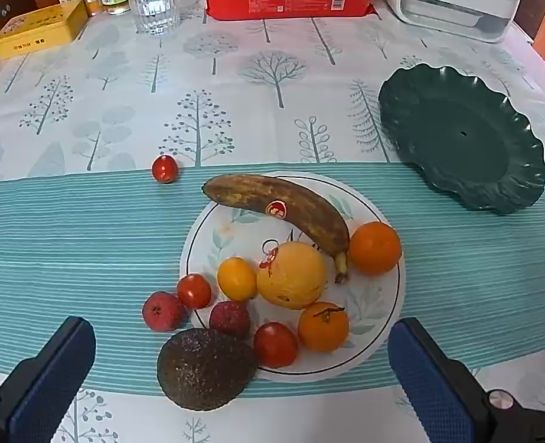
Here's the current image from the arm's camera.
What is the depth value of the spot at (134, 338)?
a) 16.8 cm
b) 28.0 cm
b
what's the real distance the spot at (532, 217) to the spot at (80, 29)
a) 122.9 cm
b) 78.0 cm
b
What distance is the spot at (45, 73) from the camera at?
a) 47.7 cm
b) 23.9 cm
a
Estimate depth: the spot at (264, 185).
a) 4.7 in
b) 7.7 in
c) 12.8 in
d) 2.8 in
c
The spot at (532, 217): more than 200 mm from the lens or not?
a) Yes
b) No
a
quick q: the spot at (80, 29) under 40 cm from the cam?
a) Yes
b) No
b
